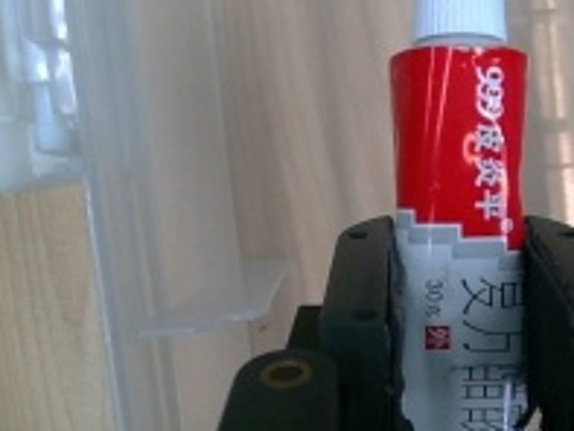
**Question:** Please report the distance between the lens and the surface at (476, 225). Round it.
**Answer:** about 0.09 metres

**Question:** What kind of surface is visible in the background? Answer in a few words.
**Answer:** A light wood-grain surface

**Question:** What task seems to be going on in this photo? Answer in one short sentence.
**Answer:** A gripper is holding a red and white squeeze tube between its black jaws.

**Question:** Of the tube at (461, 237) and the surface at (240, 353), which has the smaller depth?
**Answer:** the tube at (461, 237)

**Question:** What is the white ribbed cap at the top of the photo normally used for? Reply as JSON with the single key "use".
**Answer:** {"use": "closing and sealing a container"}

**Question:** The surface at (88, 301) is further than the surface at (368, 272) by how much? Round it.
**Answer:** about 0.12 metres

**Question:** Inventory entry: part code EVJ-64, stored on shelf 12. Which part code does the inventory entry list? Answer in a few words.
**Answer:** EVJ-64

